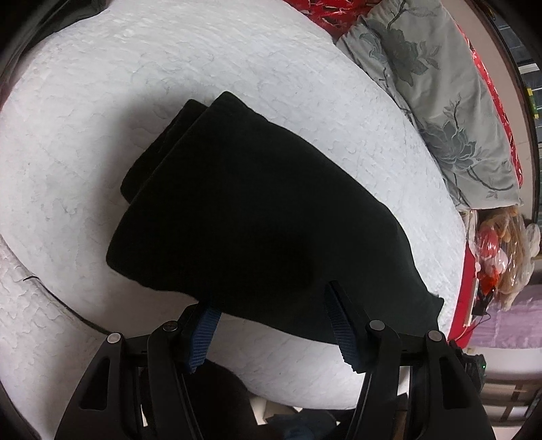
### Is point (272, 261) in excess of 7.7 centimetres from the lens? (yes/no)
Yes.

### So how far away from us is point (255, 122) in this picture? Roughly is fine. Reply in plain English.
Roughly 15 centimetres.

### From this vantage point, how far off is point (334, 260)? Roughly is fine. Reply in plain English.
I'd estimate 19 centimetres.

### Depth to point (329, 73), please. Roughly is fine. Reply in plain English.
25 centimetres from the camera.

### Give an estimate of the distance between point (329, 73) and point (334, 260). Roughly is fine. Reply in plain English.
My estimate is 28 centimetres.

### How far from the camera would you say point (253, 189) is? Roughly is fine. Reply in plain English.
15 centimetres.

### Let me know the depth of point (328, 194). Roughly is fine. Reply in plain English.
It's 19 centimetres away.

